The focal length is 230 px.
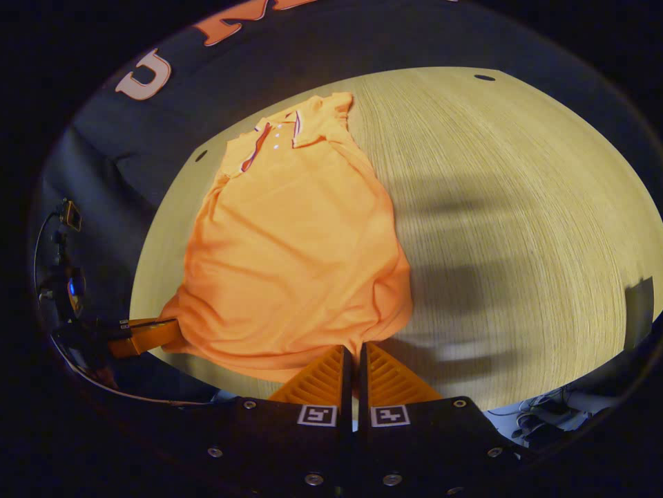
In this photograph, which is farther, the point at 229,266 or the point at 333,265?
the point at 229,266

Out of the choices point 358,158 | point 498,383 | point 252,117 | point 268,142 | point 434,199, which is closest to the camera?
point 498,383

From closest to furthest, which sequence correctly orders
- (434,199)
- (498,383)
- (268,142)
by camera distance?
1. (498,383)
2. (434,199)
3. (268,142)

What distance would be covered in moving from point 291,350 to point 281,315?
0.036 metres

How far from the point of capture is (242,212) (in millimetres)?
266

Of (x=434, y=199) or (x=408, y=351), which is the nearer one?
(x=408, y=351)

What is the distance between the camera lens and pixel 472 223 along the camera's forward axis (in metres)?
0.151

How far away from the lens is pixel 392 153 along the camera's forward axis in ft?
0.716

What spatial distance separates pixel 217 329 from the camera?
197 mm

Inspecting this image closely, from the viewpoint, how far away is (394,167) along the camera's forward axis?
0.208 metres

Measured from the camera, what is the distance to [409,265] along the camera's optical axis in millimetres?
159

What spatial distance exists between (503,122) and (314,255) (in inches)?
12.31

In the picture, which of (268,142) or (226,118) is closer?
(268,142)

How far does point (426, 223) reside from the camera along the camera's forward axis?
0.168 meters

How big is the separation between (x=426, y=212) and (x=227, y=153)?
40.9cm

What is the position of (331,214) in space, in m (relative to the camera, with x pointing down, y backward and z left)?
(-0.037, -0.209, 0.001)

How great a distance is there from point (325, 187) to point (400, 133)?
125mm

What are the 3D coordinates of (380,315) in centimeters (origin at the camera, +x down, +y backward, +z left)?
(5.3, -14.5, -3.3)

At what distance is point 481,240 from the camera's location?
14.2 cm

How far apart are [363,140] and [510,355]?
0.965 feet

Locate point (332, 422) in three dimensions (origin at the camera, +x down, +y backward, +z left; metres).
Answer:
(0.069, -0.055, 0.002)

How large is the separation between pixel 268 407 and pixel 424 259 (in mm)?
147

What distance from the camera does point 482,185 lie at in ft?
0.523
